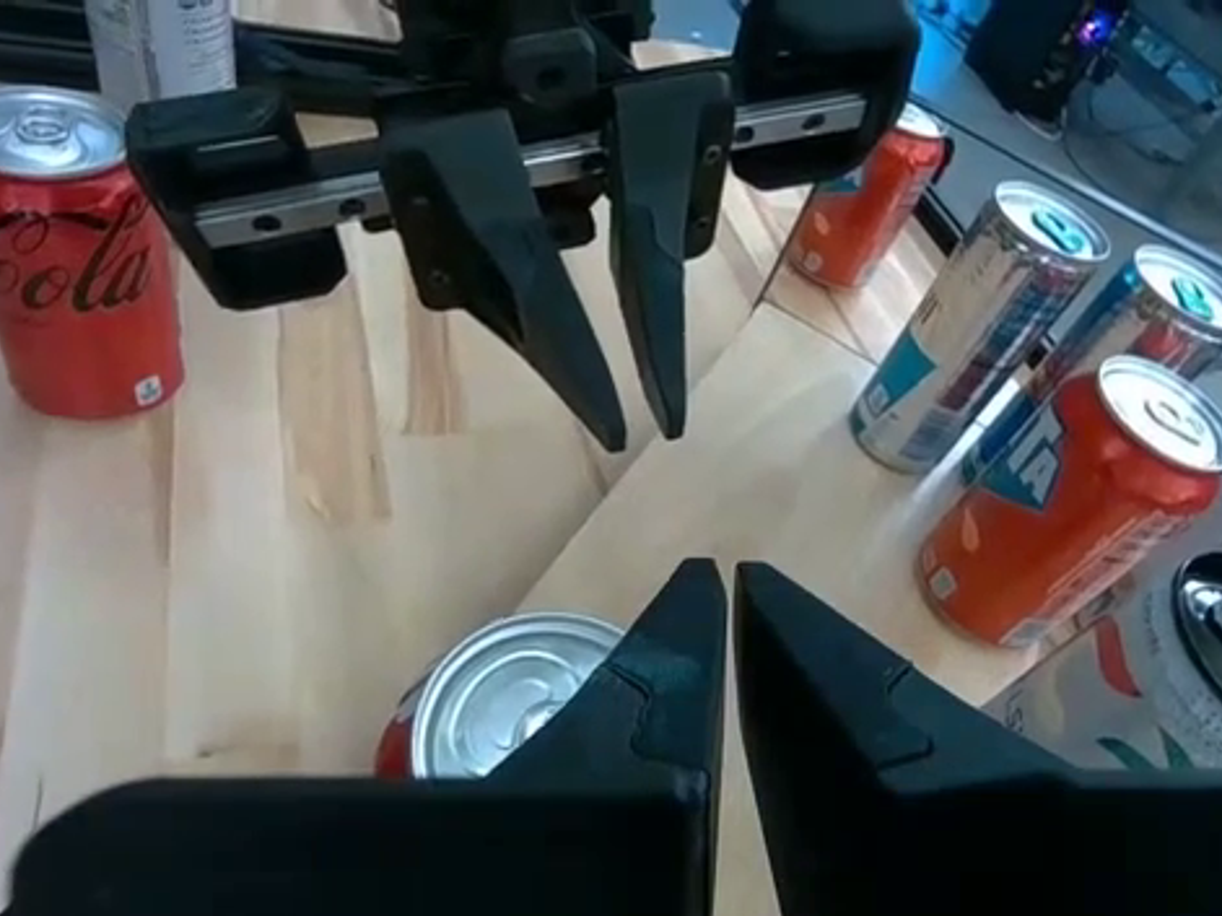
Question: Which side of the red cola can seen at (x=60, y=232), left or right as the camera sees it, would you poke so that it slides farther from the orange can seen at (x=1103, y=476)?
Answer: Right.

Question: If y coordinates were measured upward from the bottom edge of the photo, which of the white can seen at (x=164, y=53) or the orange can seen at (x=1103, y=476) would have the smaller y?
Answer: The orange can.

Question: If a card slides sideways across the lens and the red cola can seen at (x=60, y=232) is still visible after the orange can seen at (x=1103, y=476) is hidden, which side did the card come from, left or right?
Answer: Right.

Question: Rejecting the object shown lower in the frame, which of the red cola can seen at (x=60, y=232) or the white can seen at (x=164, y=53) would be chosen?
Answer: The white can.

